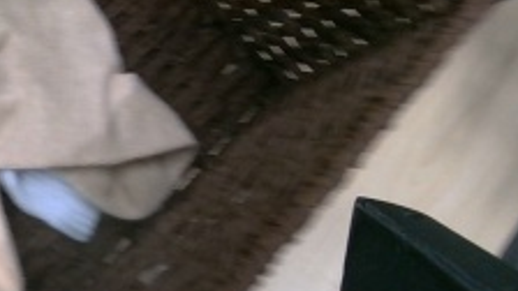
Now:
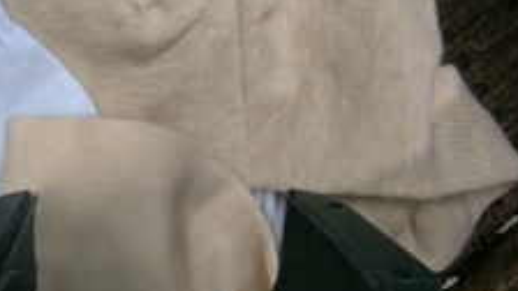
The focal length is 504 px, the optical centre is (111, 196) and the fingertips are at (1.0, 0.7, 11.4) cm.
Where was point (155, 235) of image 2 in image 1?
out of view
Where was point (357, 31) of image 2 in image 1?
[53, 55]
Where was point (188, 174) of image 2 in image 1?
out of view
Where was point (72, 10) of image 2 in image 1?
out of view
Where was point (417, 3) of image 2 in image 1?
[92, 34]
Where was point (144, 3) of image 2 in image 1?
out of view
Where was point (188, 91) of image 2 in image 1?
out of view
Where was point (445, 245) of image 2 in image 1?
[144, 197]
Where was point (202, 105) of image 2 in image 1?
out of view
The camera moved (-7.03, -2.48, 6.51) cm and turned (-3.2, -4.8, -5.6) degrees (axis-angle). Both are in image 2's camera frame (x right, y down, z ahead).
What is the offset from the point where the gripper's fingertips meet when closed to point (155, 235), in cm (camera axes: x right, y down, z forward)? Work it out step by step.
Same point in image 1: out of view, so can't triangulate
Depth ≈ 11.1 cm
Right of the camera = (x − centre x) × depth ÷ focal length = (155 − 111) × 11.1 ÷ 504 = 1.0 cm
Down from the camera = (y − centre y) × depth ÷ focal length = (235 − 196) × 11.1 ÷ 504 = 0.9 cm
Offset = (right, down, depth) − fingertips = (1.0, 0.9, 11.1) − (1.0, 0.7, 11.4) = (0.0, 0.2, -0.3) cm
Between the fingers? yes
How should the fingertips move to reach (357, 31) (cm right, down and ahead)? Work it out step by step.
Same point in image 1: (53, 55)
Lens distortion: small
Without the rotation = (53, 55) rotated by (3.2, 4.8, 5.6) degrees = (110, 22)
Parallax in x = 110 − 357 = -247 px
Pixels from centre = 110 − 111 = -1 px
Depth = (focal length × move right − pixels from centre × move ahead) ÷ parallax = (504 × (-7.03) − (-1) × 6.51) ÷ (-247) = (-3543.12 − (-6.51)) ÷ (-247) = -3536.61 ÷ (-247) = 14.3 cm
Right of the camera = (x − centre x) × depth ÷ focal length = (357 − 111) × 14.3 ÷ 504 = 7.0 cm
Down from the camera = (y − centre y) × depth ÷ focal length = (31 − 196) × 14.3 ÷ 504 = -4.7 cm
Offset = (right, down, depth) − fingertips = (7.0, -4.7, 14.3) − (1.0, 0.7, 11.4) = (6.0, -5.4, 2.9) cm
Between the fingers? no
